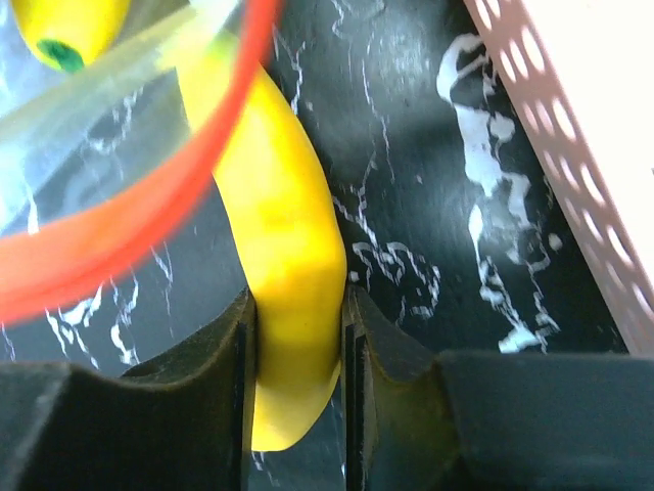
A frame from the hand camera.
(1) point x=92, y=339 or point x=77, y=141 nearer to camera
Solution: Point x=92, y=339 and point x=77, y=141 differ in depth, and the closer of them is point x=77, y=141.
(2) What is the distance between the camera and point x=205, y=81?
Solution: The camera depth at point x=205, y=81 is 5.3 inches.
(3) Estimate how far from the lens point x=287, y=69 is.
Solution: The z-distance from the camera to point x=287, y=69 is 5.5 inches.
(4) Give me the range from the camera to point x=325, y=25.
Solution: The range from the camera to point x=325, y=25 is 5.2 inches.
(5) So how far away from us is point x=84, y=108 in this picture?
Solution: Seen from the camera, point x=84, y=108 lies at a depth of 6.2 inches.
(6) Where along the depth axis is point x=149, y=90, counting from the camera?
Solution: The image puts point x=149, y=90 at a depth of 5.9 inches.
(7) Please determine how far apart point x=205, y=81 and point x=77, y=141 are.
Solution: The distance of point x=205, y=81 from point x=77, y=141 is about 2.8 inches.
